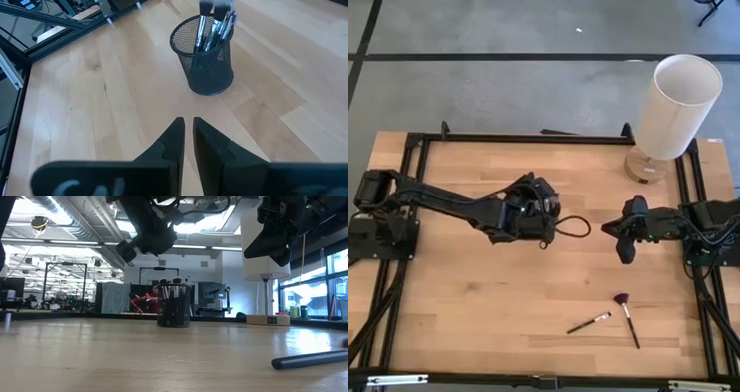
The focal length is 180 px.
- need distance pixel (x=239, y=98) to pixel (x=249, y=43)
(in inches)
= 5.2
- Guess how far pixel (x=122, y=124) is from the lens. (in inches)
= 13.3
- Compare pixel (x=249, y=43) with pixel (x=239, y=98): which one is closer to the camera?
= pixel (x=239, y=98)
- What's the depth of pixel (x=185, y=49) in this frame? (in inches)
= 11.3
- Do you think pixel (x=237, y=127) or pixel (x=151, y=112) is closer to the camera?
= pixel (x=237, y=127)
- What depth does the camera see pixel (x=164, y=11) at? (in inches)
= 20.8
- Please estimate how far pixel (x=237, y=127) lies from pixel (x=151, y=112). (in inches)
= 6.0
